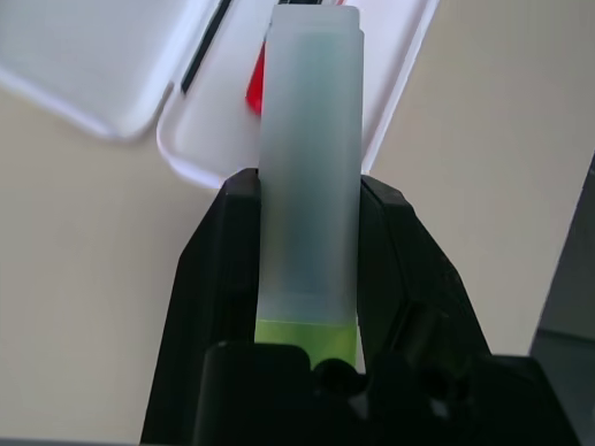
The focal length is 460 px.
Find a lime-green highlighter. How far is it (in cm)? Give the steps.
Location: (313, 94)
Endpoints: (260, 183), (359, 186)
Size in the image = sqrt((359 - 260)^2 + (186 - 183)^2) = 99 px
Real size: about 2.4 cm
Depth = focal length * real size / size in the image = 460 * 2.4 / 99 = 11.2 cm
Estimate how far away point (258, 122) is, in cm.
19.4
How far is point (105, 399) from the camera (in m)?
0.18
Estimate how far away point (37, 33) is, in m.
0.14
